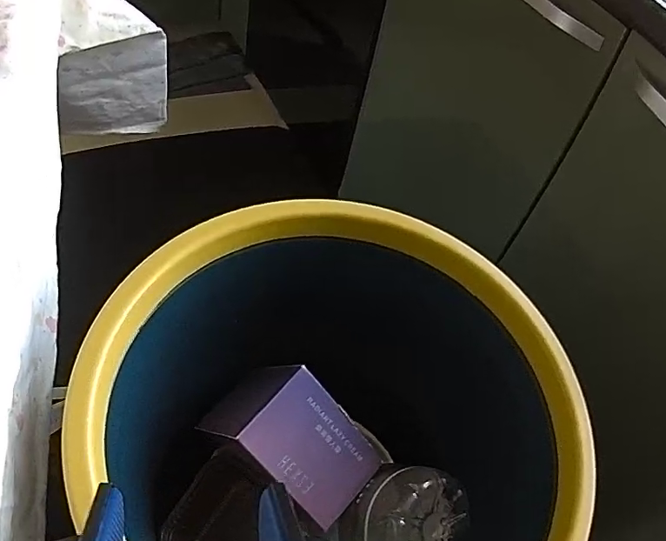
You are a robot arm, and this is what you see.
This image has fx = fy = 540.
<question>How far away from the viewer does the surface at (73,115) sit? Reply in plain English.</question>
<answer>From the lens, the surface at (73,115) is about 458 millimetres away.</answer>
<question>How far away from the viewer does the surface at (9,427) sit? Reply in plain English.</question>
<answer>From the lens, the surface at (9,427) is about 158 millimetres away.</answer>
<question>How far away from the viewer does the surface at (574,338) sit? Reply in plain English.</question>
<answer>From the lens, the surface at (574,338) is about 555 millimetres away.</answer>
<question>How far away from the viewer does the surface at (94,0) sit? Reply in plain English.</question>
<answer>From the lens, the surface at (94,0) is about 371 millimetres away.</answer>
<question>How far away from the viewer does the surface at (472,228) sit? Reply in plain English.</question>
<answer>From the lens, the surface at (472,228) is about 707 millimetres away.</answer>
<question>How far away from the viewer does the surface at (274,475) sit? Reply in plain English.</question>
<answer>From the lens, the surface at (274,475) is about 254 millimetres away.</answer>
